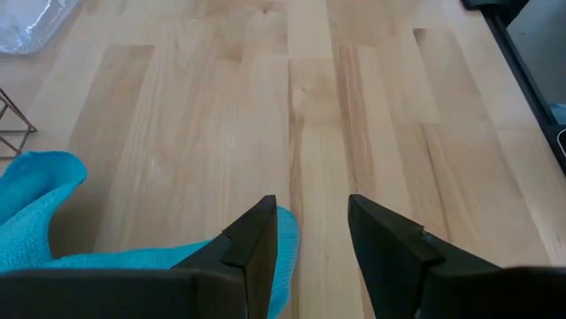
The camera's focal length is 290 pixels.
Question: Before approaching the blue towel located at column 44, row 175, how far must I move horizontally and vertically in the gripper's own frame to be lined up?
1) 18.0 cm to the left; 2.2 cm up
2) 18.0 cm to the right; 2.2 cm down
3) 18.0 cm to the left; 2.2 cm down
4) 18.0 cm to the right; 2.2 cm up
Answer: 3

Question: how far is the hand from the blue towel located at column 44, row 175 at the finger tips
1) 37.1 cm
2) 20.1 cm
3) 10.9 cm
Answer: 2

